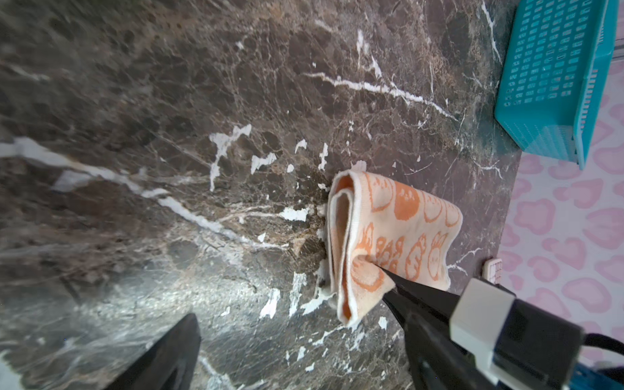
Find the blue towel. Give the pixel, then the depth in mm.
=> no blue towel in this image
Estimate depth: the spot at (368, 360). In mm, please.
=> 284 mm
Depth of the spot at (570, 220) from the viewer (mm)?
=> 595 mm
